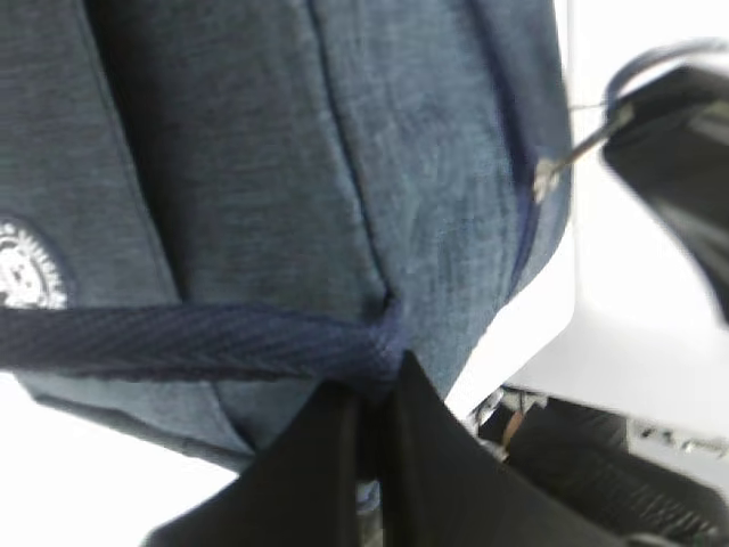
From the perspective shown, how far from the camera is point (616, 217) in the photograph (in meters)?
0.687

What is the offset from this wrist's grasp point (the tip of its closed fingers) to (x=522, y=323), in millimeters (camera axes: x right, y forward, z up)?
(166, 477, -41)

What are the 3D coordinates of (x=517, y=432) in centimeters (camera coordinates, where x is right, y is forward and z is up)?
(29.2, 107.3, -33.9)

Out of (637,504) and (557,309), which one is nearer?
(557,309)

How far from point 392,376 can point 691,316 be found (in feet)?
2.193

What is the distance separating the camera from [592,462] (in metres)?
0.998

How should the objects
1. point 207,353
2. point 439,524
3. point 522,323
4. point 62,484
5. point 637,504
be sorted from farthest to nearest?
point 637,504 > point 522,323 > point 62,484 > point 207,353 > point 439,524

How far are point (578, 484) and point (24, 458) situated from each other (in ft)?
3.158

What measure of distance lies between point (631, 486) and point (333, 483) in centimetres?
105.3

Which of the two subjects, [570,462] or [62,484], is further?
[570,462]

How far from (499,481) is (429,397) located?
0.026 meters

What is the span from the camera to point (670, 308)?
0.669 m

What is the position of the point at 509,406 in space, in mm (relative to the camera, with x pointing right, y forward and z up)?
(288, 1114, -300)

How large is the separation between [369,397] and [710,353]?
68.4 centimetres

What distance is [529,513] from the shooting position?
63 millimetres

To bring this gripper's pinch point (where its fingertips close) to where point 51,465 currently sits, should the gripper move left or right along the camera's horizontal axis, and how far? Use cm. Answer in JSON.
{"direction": "left", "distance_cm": 13.2}

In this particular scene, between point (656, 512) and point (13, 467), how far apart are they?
3.182 feet

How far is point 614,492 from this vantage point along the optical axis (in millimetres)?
949

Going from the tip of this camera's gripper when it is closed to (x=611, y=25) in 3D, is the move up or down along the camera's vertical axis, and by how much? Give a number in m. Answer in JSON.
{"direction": "up", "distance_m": 0.291}

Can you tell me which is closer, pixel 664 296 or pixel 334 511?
pixel 334 511

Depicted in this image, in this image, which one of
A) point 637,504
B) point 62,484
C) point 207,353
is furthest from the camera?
point 637,504

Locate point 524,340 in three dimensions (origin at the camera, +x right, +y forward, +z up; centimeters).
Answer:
(17.3, 60.5, -9.2)

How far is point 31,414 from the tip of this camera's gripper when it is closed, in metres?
0.178

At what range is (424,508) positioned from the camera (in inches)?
2.52

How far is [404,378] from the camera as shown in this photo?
103 mm

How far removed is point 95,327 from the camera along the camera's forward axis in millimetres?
94

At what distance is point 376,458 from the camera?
0.105 metres
